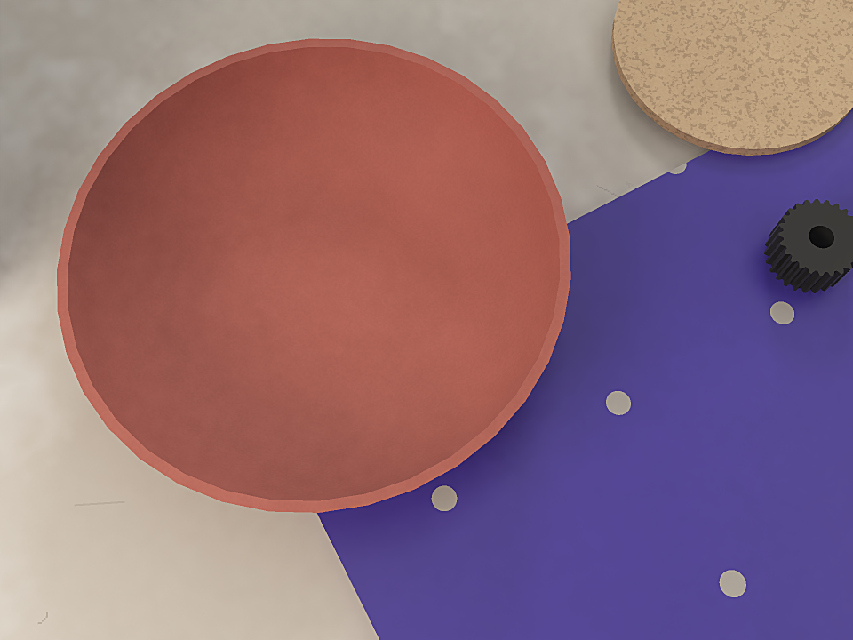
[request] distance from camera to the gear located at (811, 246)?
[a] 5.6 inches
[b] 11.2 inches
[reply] [b]
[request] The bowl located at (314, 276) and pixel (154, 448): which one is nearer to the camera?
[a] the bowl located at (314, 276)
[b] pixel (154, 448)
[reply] [b]
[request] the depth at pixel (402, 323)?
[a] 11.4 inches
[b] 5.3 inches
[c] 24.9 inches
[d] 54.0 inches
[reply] [a]
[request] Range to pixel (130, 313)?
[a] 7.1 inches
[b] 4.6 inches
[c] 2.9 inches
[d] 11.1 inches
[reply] [d]
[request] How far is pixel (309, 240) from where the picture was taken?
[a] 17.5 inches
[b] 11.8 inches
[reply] [b]
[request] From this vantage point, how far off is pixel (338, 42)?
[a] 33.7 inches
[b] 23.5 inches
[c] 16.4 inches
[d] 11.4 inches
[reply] [d]
